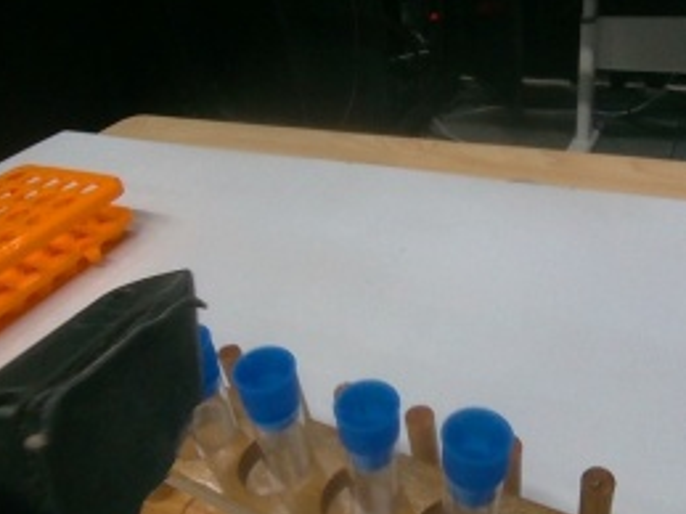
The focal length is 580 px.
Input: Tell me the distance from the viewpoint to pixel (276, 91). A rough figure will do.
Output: 178 centimetres
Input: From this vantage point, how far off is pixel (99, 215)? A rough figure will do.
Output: 48 centimetres
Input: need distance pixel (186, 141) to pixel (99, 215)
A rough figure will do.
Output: 23 centimetres
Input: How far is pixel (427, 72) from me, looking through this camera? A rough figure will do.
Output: 205 centimetres
